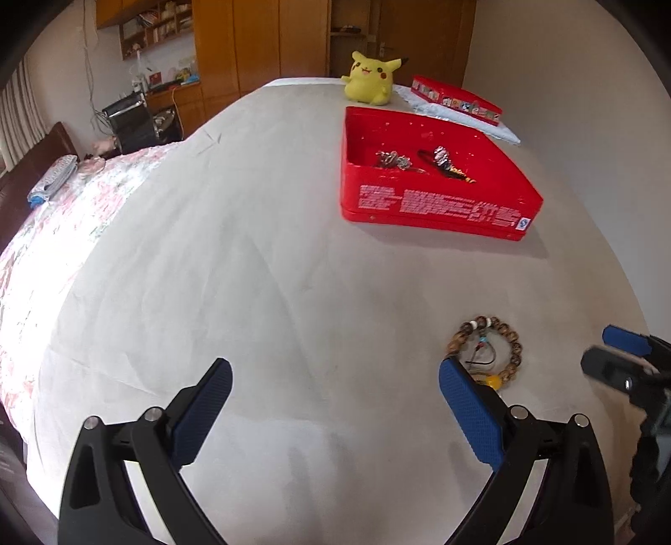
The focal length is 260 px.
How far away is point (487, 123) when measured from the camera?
0.545 metres

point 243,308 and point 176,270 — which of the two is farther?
point 176,270

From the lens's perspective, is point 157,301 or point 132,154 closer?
point 157,301

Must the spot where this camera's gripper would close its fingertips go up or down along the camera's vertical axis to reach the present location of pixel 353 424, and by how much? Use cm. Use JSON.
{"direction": "down", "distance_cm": 6.0}

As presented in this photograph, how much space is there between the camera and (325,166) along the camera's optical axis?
34.1 cm

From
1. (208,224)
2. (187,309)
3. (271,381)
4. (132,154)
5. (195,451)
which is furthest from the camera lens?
(132,154)

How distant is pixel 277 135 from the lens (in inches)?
16.21

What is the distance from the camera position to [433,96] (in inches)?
22.14

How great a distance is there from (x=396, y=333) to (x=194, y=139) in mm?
543

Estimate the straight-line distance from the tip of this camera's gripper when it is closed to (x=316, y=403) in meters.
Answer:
0.060

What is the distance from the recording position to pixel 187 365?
6.78 inches

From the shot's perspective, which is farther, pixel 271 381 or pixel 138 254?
pixel 138 254

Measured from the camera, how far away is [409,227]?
0.272 metres

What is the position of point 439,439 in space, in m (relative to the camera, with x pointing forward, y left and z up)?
(0.148, -0.075, -0.111)

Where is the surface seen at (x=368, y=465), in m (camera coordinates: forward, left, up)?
(0.138, -0.022, -0.120)

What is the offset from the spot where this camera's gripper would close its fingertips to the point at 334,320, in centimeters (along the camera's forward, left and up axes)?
(7.3, 0.0, 0.6)

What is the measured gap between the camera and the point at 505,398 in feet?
0.533

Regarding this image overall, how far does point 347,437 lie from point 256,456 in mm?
64

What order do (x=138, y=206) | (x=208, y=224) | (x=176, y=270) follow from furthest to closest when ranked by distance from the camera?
(x=138, y=206) → (x=208, y=224) → (x=176, y=270)

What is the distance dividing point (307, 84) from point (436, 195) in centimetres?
84.3

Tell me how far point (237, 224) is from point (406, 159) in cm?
26.6

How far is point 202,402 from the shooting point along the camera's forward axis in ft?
0.258

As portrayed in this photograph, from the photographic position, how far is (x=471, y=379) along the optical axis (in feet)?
0.282

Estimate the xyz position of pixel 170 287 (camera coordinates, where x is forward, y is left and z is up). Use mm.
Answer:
(214, 161, -3)

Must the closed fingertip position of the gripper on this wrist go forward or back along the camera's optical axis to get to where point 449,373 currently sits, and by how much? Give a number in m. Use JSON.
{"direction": "back", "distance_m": 0.032}

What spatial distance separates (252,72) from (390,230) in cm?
218.5

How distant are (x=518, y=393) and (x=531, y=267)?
168 mm
